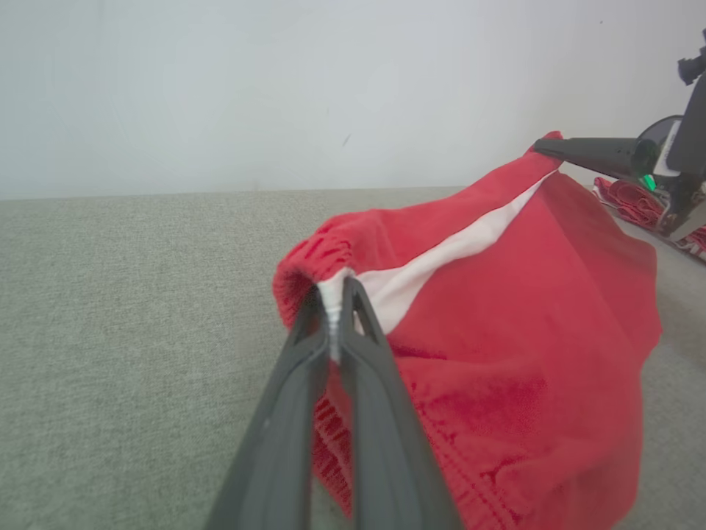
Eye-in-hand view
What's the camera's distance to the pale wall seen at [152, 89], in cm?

38.5 cm.

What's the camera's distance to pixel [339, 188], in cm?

55.3 cm.

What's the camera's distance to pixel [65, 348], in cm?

14.2 cm.

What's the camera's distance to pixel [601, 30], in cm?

56.6 cm.

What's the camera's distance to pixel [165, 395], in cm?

13.6 cm.

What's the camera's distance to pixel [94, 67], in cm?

35.2 cm.

